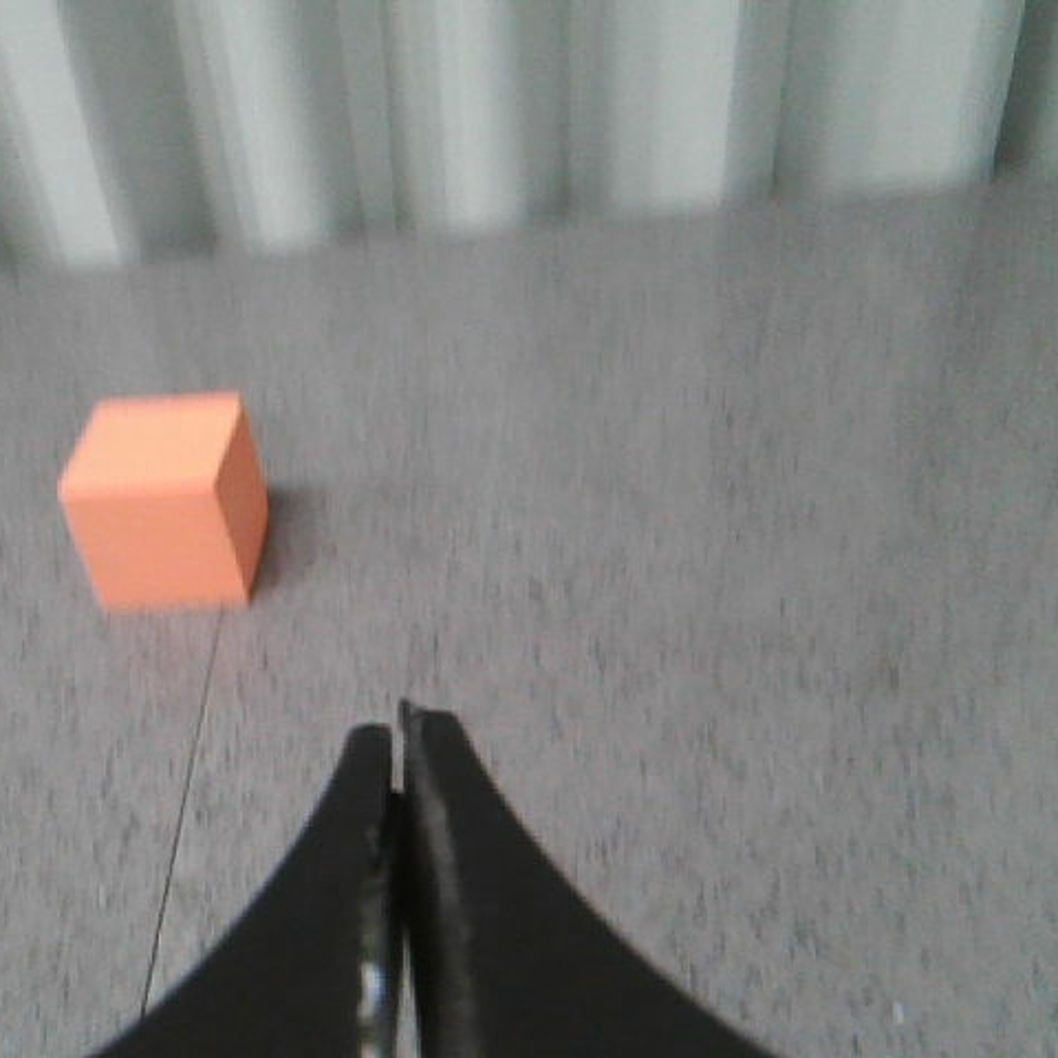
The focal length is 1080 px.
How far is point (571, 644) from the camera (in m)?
0.39
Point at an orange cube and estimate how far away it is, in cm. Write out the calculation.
Pixel: (164, 501)
Edge pixels: (158, 398), (170, 605)
Size in the image = sqrt((170 - 158)^2 + (605 - 398)^2) = 207 px
Real size: about 8.4 cm
Depth = focal length * real size / size in the image = 1080 * 8.4 / 207 = 43.8 cm
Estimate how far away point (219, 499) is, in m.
0.40
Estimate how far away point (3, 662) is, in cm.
41.8
